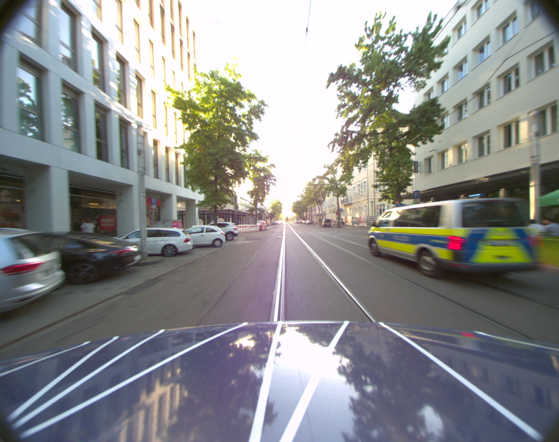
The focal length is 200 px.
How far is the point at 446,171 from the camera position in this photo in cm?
1655

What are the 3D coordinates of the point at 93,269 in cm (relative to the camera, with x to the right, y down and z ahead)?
(-516, 126, 541)

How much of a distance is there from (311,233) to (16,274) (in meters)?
22.2

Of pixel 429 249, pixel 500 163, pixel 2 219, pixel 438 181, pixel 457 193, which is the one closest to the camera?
pixel 429 249

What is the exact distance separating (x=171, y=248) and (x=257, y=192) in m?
23.7

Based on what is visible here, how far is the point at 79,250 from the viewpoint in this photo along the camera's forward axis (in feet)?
21.3

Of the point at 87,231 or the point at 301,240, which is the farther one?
the point at 301,240

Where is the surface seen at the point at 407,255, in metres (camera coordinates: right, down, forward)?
(3.71, 0.93, 5.72)

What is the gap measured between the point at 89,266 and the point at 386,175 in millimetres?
18054

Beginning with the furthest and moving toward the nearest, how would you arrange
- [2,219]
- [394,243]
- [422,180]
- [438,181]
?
[422,180] > [438,181] > [2,219] > [394,243]

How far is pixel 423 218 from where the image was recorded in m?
5.16

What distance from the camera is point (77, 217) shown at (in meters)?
11.9

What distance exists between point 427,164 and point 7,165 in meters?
27.0

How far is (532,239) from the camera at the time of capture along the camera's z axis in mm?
3644

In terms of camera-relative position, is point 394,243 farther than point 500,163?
No

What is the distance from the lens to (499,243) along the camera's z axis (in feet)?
12.1

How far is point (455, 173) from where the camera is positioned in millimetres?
15724

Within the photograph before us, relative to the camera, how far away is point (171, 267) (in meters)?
8.10

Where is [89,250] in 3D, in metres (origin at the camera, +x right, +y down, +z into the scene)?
(-5.39, 0.77, 5.55)

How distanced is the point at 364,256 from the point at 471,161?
1307 cm

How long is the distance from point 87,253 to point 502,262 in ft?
32.0

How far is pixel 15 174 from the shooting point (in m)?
8.36

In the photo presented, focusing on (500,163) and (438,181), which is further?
(438,181)
